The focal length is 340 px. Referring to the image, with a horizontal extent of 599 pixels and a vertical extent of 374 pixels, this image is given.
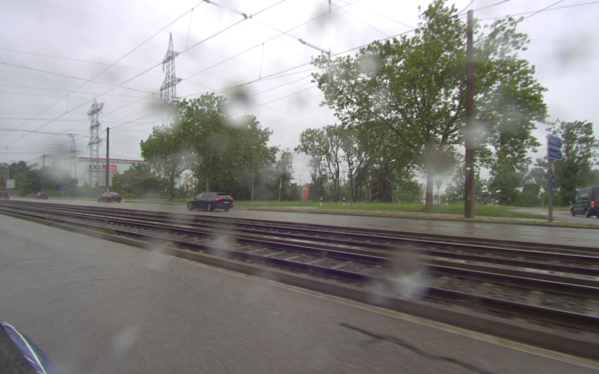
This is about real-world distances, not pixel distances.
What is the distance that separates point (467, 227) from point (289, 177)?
52.9 metres

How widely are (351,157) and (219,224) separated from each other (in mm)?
53273

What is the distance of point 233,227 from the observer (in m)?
14.9

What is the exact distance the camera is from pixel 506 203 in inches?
2176

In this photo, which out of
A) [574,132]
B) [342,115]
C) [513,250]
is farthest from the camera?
[574,132]

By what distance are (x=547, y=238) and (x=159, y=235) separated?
13.3 m

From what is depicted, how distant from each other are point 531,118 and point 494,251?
19007 millimetres

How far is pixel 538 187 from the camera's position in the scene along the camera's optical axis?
56.9m

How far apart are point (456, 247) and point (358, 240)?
2.89 m

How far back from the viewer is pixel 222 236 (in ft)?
37.7

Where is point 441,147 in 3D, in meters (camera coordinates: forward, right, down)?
(25.46, 10.67, -2.91)

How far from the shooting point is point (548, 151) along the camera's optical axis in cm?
1670

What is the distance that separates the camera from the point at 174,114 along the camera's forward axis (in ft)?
138

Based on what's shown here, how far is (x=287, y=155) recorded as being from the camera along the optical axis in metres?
64.8

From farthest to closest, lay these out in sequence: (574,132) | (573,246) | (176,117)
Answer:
(574,132), (176,117), (573,246)

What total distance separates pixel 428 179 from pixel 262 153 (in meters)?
23.9

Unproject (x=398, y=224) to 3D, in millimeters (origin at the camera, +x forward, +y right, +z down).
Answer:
(17015, 4951, 1831)

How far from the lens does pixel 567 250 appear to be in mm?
8078

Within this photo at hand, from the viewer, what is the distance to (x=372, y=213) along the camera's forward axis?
24.1 m

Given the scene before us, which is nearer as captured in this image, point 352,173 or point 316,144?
point 316,144

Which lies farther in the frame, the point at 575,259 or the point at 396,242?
the point at 396,242

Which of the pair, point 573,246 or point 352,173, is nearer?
point 573,246

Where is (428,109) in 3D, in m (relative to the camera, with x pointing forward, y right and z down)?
(21.51, 8.18, -4.79)
